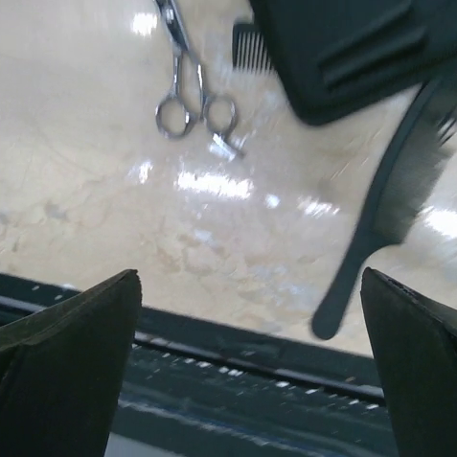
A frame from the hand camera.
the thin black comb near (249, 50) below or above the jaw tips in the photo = above
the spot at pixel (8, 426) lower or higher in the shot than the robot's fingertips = lower
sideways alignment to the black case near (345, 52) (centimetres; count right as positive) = 5
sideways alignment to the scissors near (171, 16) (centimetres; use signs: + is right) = -5
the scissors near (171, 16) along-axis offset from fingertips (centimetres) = 17
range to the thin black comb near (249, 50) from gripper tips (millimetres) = 154
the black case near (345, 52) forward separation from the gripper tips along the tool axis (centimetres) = 12
